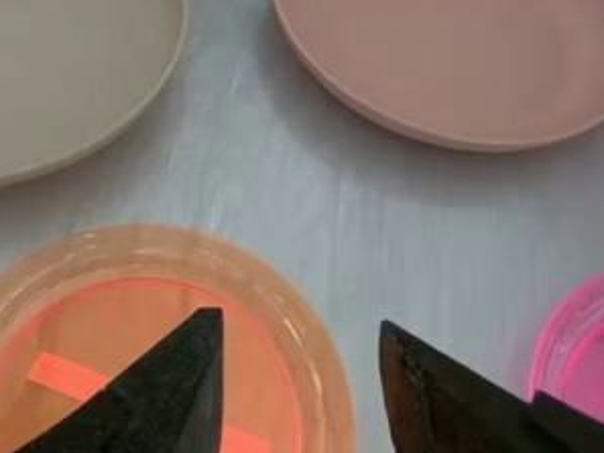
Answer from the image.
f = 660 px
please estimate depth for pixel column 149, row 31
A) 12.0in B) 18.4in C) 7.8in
A
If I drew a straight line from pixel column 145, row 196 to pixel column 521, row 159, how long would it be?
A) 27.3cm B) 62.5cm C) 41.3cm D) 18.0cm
D
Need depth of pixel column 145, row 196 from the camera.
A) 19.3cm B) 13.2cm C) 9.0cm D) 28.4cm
D
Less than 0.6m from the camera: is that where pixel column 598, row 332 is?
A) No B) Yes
B
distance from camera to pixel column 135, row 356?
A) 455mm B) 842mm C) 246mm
C
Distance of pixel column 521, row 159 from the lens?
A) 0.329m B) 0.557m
A
